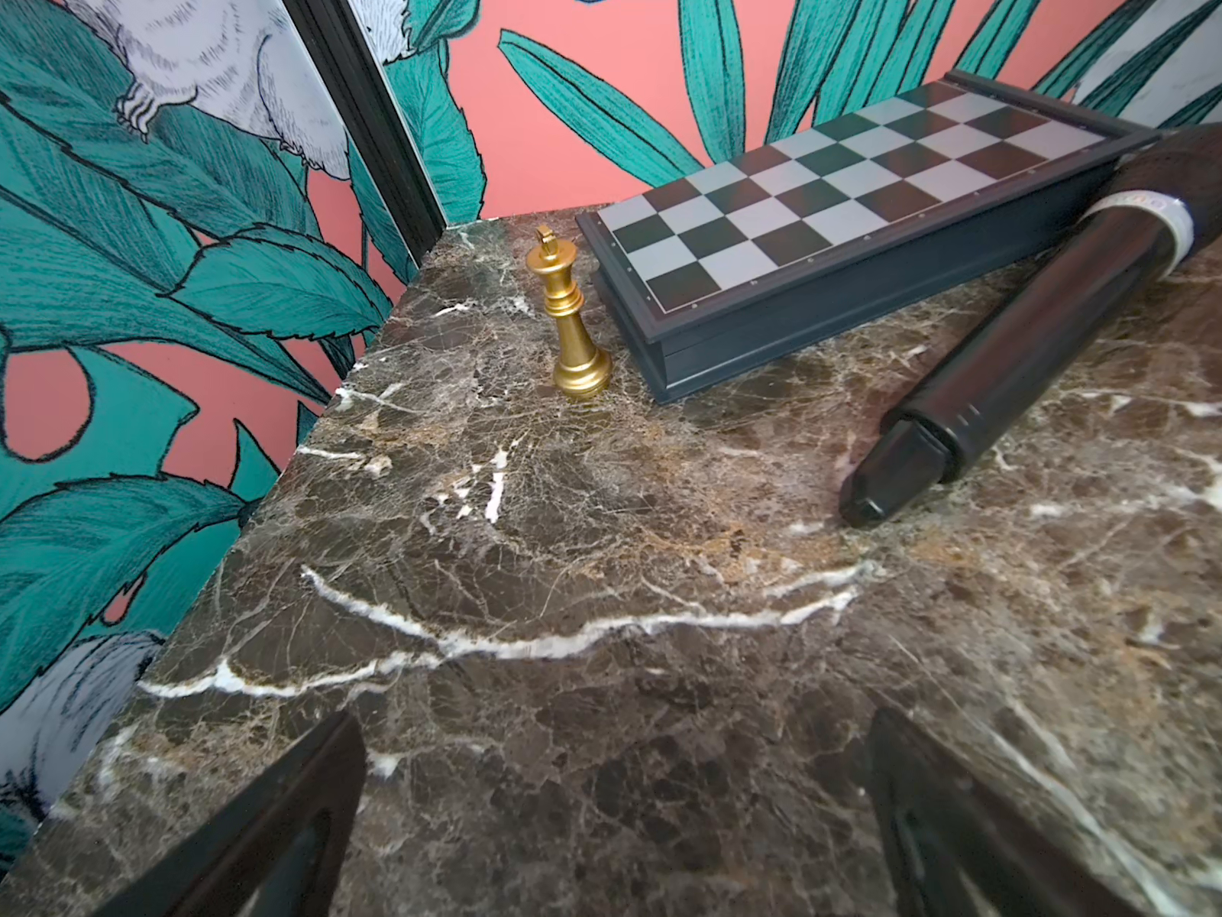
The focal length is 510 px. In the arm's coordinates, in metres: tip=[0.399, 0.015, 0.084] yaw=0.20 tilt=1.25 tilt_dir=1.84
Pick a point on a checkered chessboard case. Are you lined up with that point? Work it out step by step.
Checkered chessboard case: at (852, 218)
Spot straight below the gripper: (659, 821)
Gap right in the image ≈ 0.113 m
Gap up in the image ≈ 0.211 m
Image right, in the arm's axes = (cos(yaw), sin(yaw)) = (cos(0.20), sin(0.20)) = (0.980, 0.199)
Image up, in the arm's axes = (-sin(yaw), cos(yaw)) = (-0.199, 0.980)
Move = gap right × image right + gap up × image up = 0.113 × (0.980, 0.199) + 0.211 × (-0.199, 0.980) = (0.069, 0.229) m
New position = tip + move = (0.399, 0.015) + (0.069, 0.229) = (0.468, 0.244) m
Length of the move = √(0.069² + 0.229²) = 0.239 m
Lined up (within 0.02 m)? 0.239 ≥ 0.02, so no
